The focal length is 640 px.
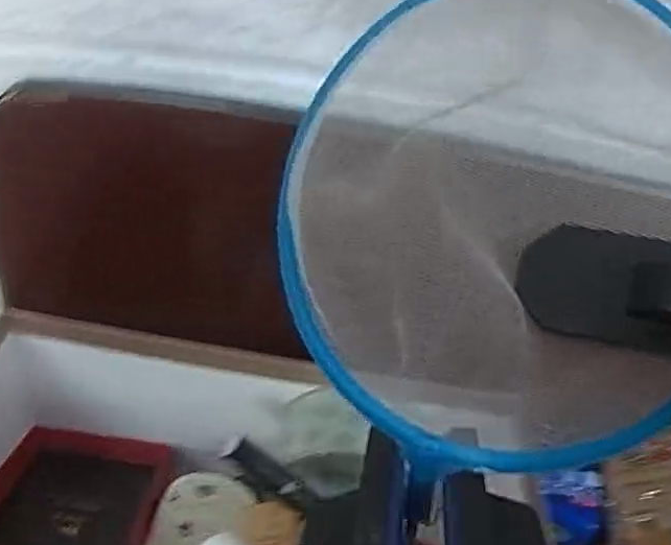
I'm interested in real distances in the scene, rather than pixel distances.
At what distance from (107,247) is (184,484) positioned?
145 mm

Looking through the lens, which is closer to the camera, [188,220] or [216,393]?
[188,220]

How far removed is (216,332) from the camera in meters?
0.34

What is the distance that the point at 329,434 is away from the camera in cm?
31.9

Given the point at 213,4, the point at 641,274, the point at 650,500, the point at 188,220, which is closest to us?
the point at 641,274

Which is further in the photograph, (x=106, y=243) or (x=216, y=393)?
(x=216, y=393)

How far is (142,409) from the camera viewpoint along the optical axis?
14.53 inches

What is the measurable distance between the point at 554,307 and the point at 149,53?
22.9 cm

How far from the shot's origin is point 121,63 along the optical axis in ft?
0.89

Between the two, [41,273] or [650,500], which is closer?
[41,273]

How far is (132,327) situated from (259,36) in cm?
16.9

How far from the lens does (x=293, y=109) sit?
28.3 centimetres

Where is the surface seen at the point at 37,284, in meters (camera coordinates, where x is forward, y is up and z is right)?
(0.323, -0.006, -0.163)

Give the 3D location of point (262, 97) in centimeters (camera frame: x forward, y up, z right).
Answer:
(28.2, 7.9, -3.4)

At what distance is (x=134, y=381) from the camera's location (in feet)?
1.16

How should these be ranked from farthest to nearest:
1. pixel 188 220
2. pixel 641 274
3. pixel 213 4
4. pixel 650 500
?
pixel 650 500 → pixel 188 220 → pixel 213 4 → pixel 641 274

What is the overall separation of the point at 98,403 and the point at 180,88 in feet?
0.66

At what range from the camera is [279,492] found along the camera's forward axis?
0.31 metres

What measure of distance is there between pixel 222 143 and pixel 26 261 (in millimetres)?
131

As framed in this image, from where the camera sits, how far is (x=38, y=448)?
37.7cm

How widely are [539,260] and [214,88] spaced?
21.3cm

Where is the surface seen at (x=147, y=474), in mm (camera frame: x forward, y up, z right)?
(370, -122, -118)

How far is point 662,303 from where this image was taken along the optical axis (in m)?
0.09
